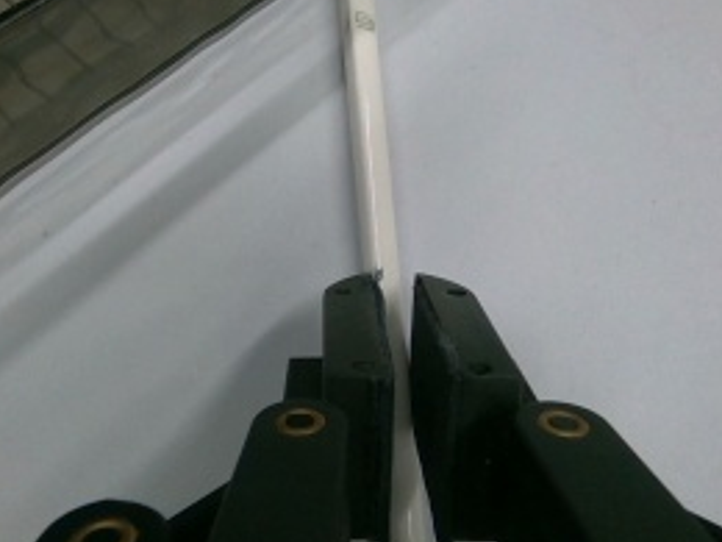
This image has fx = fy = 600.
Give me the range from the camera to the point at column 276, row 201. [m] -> 0.128 m.
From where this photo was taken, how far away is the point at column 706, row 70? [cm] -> 14.6 cm.
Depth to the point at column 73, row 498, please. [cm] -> 10.3 cm.
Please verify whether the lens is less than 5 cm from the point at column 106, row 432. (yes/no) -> No.
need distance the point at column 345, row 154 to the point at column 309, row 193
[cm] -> 1.3 cm.
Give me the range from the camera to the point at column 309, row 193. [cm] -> 12.9 cm.
